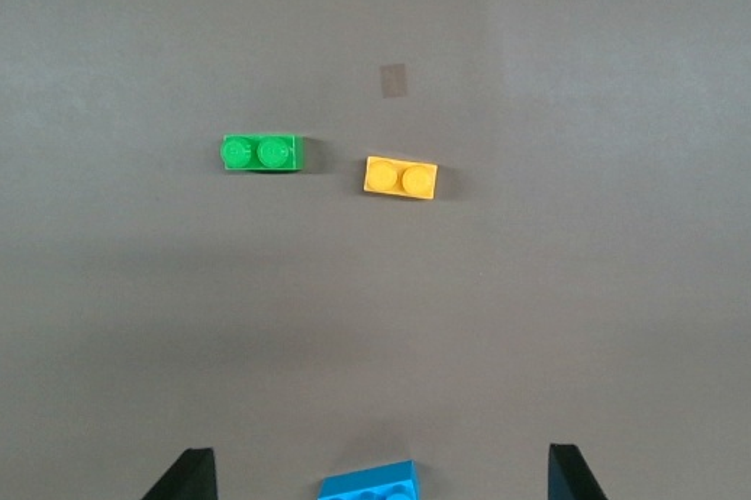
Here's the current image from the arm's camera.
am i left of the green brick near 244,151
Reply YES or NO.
NO
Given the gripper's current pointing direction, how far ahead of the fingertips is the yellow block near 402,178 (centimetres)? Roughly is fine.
~33 centimetres
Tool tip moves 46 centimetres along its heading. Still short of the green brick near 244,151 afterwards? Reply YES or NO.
NO
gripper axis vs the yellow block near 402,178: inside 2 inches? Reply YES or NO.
NO
